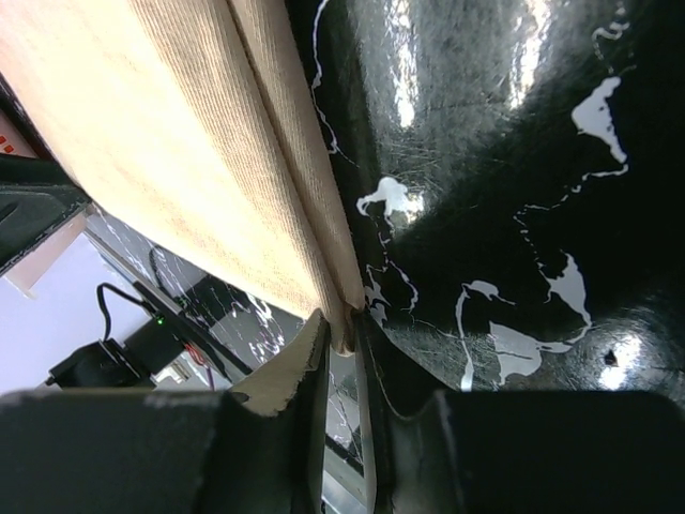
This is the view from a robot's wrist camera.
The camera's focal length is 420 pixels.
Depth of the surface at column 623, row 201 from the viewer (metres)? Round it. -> It's roughly 0.06 metres from the lens.
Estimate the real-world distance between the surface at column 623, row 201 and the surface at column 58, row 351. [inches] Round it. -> I get 38 inches.
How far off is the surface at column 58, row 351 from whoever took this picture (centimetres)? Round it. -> 80 centimetres or so.
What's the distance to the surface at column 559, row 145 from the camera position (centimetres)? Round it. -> Around 6 centimetres.
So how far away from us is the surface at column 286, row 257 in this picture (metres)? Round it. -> The depth is 0.13 metres.
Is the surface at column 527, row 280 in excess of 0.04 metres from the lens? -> Yes.
